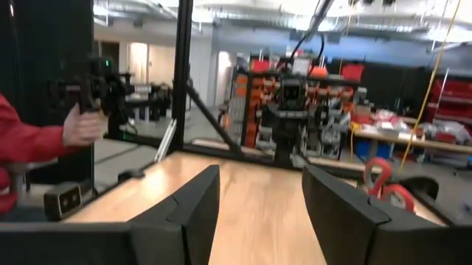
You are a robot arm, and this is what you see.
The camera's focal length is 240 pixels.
[request] Along the hand's own axes, what displacement gets it to the red-handled scissors (centimeters)? Format: JSON Positive means right and down and forward.
[reply] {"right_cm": 20.7, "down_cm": 13.9, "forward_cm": 18.3}
